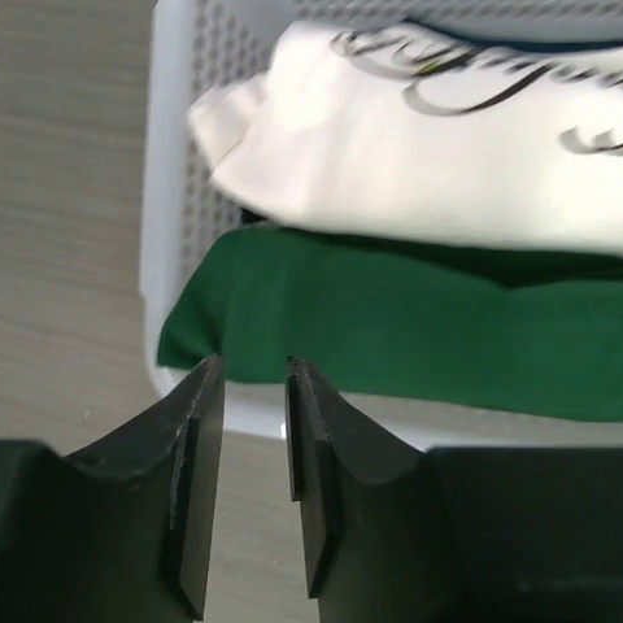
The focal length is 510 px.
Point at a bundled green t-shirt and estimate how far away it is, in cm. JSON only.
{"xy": [541, 334], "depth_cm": 21.6}
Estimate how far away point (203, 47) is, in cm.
25.1
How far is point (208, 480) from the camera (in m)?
0.120
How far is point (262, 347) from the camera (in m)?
0.245
